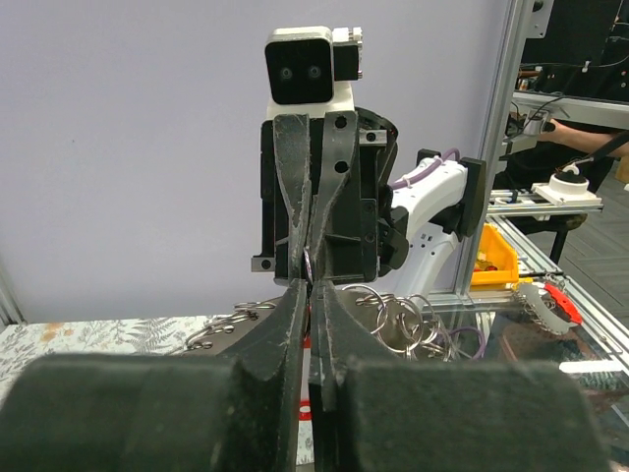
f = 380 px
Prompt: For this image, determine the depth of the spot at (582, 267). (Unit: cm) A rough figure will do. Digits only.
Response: 224

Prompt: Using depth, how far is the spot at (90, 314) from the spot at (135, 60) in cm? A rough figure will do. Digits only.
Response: 57

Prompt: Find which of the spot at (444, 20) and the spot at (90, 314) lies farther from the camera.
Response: spot at (90, 314)

